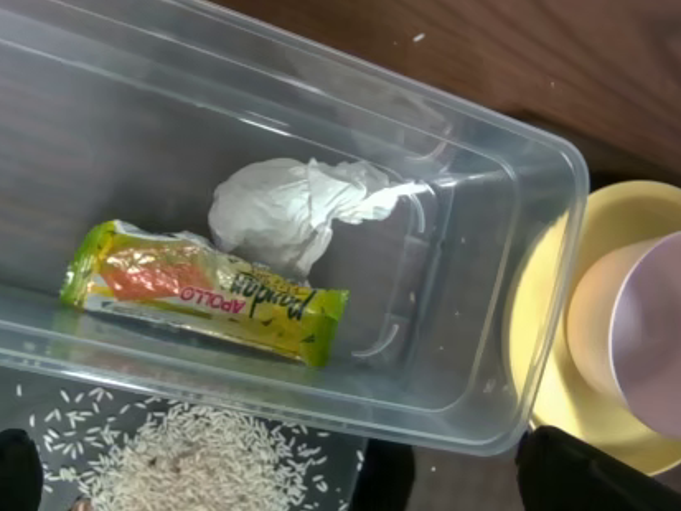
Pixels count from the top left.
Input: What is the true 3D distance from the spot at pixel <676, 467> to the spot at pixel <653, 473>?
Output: 55 mm
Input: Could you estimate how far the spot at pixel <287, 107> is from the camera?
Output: 283 mm
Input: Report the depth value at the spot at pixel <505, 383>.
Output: 234 mm
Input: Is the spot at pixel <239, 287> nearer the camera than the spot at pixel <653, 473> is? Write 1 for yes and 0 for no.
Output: 1
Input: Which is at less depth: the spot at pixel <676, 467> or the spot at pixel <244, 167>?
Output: The spot at pixel <244, 167>
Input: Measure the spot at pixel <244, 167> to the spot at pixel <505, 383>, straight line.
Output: 165 mm
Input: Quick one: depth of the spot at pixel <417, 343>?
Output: 315 mm
